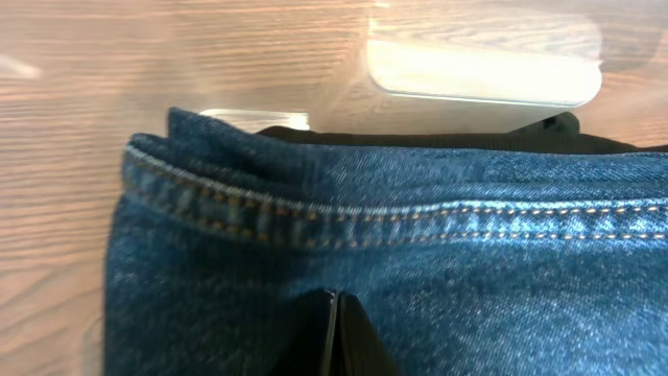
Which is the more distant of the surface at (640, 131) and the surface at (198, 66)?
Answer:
surface at (640, 131)
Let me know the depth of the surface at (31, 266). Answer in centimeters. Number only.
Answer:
18.0
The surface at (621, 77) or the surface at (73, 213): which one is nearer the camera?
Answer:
surface at (73, 213)
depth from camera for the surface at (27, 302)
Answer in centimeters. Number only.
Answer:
18.0
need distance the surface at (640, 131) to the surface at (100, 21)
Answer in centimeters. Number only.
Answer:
35.4
